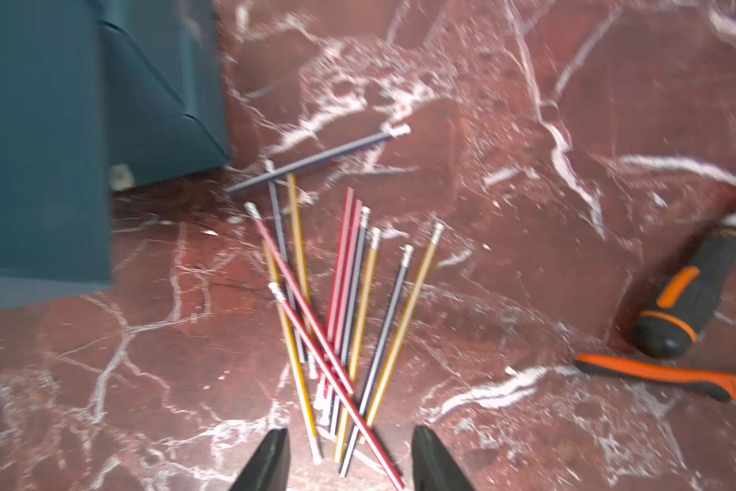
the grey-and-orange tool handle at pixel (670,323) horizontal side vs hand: right
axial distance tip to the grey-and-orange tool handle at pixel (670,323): 121 mm
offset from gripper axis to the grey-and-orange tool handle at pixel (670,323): right by 231 mm, then down by 44 mm
